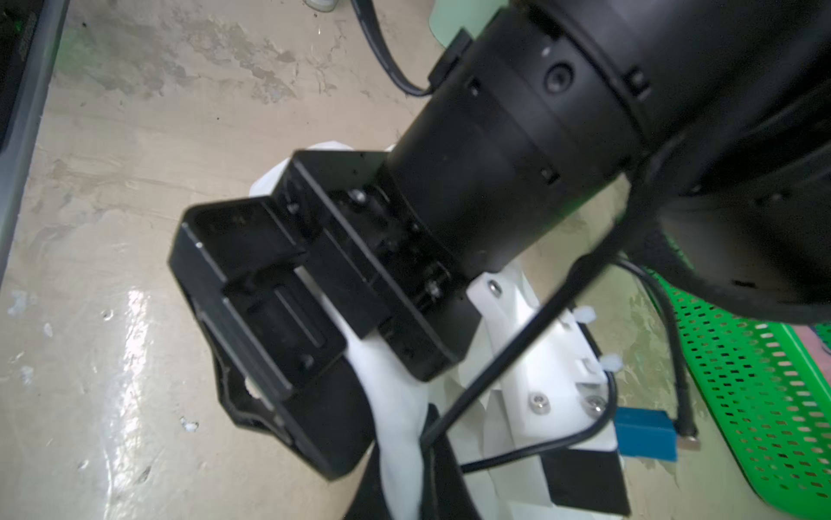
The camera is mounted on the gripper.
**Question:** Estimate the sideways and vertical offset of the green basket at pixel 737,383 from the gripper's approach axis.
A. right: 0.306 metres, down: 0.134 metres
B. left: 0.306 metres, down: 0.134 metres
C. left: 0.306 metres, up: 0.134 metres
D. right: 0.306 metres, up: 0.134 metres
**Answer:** A. right: 0.306 metres, down: 0.134 metres

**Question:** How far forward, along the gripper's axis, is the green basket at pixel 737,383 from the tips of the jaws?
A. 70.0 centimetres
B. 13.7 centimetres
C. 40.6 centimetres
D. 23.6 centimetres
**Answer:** B. 13.7 centimetres

